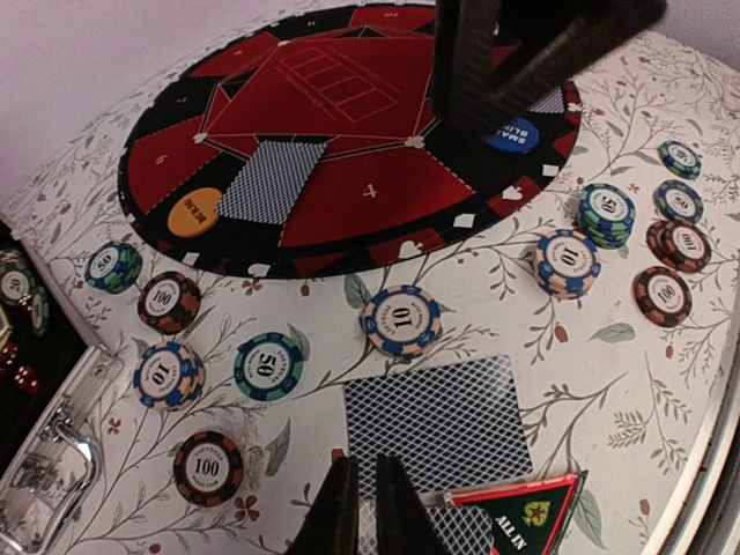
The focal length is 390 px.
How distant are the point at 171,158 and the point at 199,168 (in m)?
0.046

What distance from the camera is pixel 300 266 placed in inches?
9.42

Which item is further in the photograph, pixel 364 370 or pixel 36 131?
pixel 36 131

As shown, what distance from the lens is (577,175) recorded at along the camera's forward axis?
256mm

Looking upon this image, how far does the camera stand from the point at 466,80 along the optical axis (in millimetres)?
95

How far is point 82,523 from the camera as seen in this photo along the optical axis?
0.161 m

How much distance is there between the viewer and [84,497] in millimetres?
169

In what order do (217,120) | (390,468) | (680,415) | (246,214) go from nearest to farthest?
(390,468) < (680,415) < (246,214) < (217,120)

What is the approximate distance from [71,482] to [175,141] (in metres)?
0.315

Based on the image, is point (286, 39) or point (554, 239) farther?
point (286, 39)

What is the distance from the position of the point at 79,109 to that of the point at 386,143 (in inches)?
17.84

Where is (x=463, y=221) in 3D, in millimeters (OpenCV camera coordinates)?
(61, -32, 241)

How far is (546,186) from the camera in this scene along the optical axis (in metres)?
0.251

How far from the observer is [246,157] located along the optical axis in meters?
0.311

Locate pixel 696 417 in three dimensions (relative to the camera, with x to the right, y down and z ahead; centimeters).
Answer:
(17.8, 7.9, 15.1)

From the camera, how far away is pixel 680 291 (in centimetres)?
18.6

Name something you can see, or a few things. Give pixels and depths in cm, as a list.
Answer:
- grey-blue-backed card (445, 422): 17.9 cm
- tablecloth (509, 278): 21.8 cm

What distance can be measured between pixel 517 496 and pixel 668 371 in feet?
0.363
